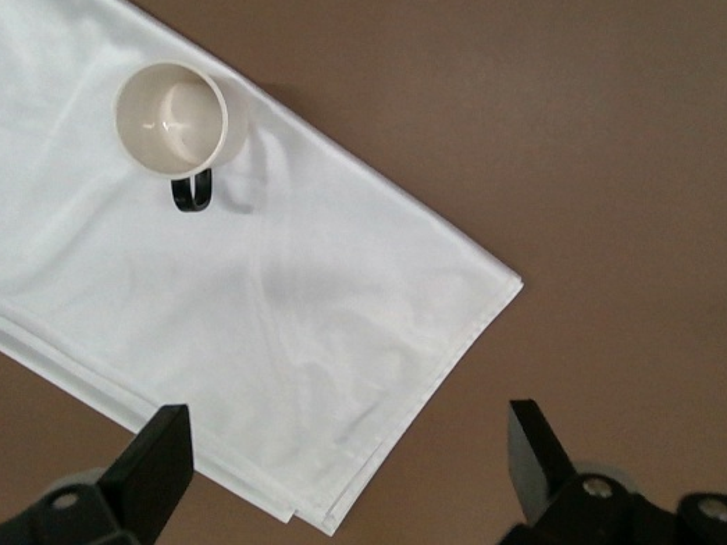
The planar move that aligns the end effector with the cup is 182 mm to the left and 108 mm up.
For the fingertips to be even with the cup, the arm must advance 366 mm.
